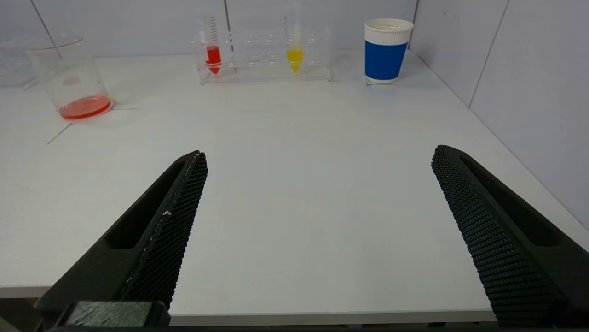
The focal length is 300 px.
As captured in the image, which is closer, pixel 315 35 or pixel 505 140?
pixel 505 140

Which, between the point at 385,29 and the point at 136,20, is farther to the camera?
the point at 136,20

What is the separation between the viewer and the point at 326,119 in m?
0.431

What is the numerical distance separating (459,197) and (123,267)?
10.5 centimetres

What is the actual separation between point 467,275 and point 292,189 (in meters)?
0.174

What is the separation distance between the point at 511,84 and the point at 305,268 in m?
0.328

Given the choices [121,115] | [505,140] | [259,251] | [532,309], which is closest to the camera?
[532,309]

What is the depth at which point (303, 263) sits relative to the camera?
0.246 metres

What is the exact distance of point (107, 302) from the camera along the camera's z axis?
6.1 centimetres

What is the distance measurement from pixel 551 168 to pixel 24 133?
2.157 ft

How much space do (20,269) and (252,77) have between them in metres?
0.419

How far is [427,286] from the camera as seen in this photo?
0.746ft

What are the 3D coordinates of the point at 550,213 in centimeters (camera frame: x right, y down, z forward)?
(24.0, 4.1, 28.2)

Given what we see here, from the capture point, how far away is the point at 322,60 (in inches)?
21.47

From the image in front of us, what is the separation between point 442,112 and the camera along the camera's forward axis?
0.441 meters

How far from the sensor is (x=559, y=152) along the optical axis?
0.292 m

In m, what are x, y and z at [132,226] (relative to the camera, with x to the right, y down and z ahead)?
(-0.048, 0.016, 0.086)

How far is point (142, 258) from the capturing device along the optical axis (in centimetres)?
7.4

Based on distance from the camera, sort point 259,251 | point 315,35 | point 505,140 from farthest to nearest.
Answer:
point 315,35 > point 505,140 > point 259,251

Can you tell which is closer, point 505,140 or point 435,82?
point 505,140

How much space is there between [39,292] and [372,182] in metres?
0.309

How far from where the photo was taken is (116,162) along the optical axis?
36.3cm

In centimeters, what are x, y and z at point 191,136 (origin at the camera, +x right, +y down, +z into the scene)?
(-14.3, -4.5, 40.5)
